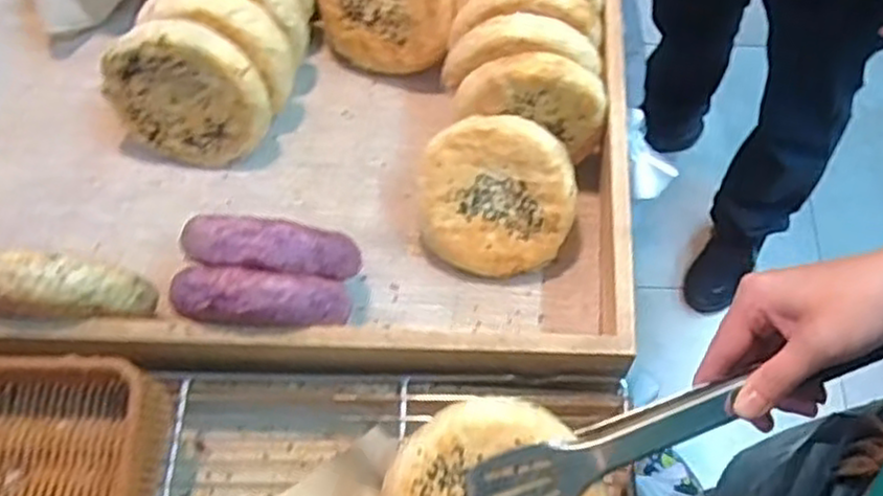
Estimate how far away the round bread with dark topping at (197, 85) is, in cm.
58.9
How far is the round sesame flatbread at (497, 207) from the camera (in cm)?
56.8
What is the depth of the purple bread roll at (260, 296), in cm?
48.8
